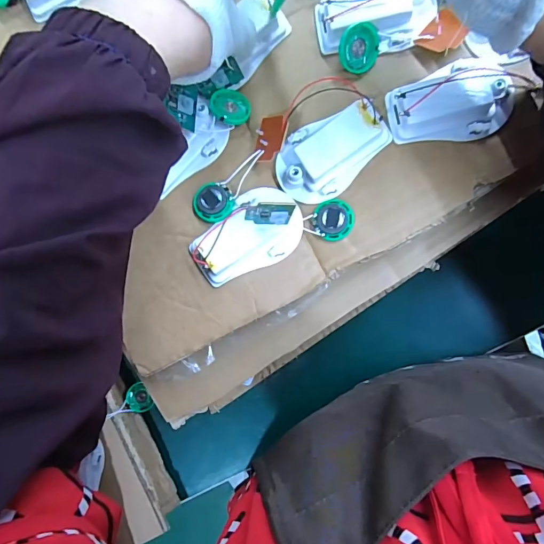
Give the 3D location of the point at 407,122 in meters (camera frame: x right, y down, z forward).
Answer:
(0.089, -0.097, 0.266)

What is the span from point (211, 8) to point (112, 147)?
0.294 feet

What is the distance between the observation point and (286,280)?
287mm

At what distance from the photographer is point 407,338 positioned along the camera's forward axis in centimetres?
36.8

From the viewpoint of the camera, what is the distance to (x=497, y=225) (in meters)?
0.355

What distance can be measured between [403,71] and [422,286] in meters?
0.180

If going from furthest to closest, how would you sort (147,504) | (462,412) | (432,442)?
(147,504) → (462,412) → (432,442)

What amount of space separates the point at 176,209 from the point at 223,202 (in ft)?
0.120

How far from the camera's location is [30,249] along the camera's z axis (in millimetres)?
161

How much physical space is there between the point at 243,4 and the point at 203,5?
0.326 ft

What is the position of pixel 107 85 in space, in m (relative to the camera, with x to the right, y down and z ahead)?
(-0.067, -0.075, 0.170)

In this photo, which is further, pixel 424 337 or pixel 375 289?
pixel 424 337

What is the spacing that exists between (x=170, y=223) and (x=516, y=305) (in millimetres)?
306

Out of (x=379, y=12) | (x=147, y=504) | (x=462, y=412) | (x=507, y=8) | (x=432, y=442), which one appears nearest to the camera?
(x=507, y=8)

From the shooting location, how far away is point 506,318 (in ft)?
1.156

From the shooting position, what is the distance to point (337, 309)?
30.5cm

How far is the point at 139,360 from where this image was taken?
11.50 inches

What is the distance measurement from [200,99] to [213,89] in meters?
0.011

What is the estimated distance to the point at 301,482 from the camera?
214 millimetres

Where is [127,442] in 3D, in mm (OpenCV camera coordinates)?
(-135, 160, 372)

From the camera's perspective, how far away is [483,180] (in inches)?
10.64

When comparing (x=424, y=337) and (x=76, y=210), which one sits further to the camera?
(x=424, y=337)

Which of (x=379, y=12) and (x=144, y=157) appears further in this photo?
(x=379, y=12)
